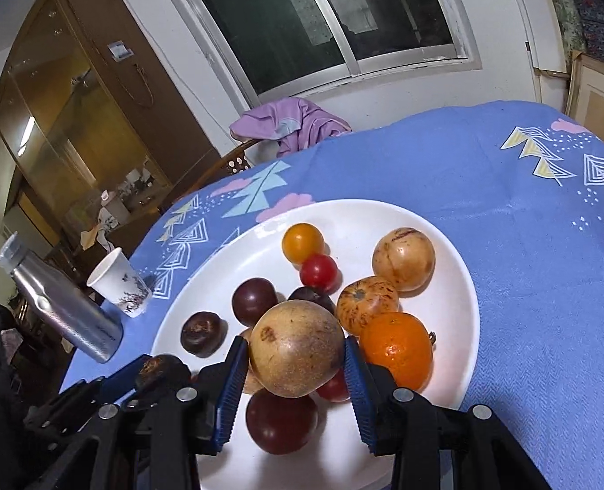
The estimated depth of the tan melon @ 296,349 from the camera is 10.3 centimetres.
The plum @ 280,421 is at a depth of 11.6 centimetres.
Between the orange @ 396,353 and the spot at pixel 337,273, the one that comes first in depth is the orange @ 396,353.
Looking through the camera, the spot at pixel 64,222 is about 137.4 centimetres away.
